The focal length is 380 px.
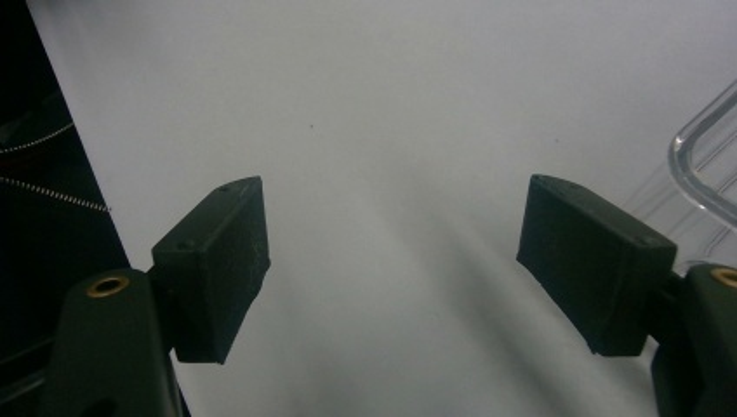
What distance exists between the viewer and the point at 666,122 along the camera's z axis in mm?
147

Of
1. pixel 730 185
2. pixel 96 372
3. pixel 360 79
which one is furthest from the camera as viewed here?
pixel 360 79

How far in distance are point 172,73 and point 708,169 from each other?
270 mm

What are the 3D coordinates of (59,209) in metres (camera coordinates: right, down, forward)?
(-0.182, 0.001, 0.222)

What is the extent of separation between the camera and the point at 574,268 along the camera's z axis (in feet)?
0.272

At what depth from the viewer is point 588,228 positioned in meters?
0.078

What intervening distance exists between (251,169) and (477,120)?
11.1cm

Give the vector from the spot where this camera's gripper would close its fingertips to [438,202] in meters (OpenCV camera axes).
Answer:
(0.021, -0.009, 0.046)

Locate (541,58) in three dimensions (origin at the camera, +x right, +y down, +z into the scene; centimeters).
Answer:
(7.9, -6.8, 17.1)

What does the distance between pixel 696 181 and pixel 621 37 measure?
72 mm

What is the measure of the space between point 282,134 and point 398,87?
0.206 feet

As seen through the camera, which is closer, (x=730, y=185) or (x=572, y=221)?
(x=572, y=221)

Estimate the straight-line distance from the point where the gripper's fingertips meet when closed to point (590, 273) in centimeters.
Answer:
5.1

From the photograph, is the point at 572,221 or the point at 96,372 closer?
the point at 96,372

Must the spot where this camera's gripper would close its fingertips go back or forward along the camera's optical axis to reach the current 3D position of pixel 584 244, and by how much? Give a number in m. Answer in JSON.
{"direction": "back", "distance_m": 0.033}

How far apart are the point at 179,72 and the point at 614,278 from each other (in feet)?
0.806

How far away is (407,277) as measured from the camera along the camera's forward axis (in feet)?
0.493

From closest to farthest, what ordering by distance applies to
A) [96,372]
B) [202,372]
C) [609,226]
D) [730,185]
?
1. [96,372]
2. [609,226]
3. [730,185]
4. [202,372]

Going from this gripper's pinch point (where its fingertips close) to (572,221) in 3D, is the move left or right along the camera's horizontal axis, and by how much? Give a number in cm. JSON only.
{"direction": "right", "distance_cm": 3.7}

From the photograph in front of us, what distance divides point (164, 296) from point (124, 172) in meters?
0.175

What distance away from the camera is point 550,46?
0.564 feet

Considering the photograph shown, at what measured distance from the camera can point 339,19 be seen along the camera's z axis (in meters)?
0.211

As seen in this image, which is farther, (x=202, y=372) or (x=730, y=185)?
(x=202, y=372)

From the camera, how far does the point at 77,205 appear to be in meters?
0.219

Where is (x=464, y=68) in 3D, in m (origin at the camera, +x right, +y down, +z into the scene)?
(0.046, -0.066, 0.179)

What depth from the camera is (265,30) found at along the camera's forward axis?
0.224m

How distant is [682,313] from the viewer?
63 mm
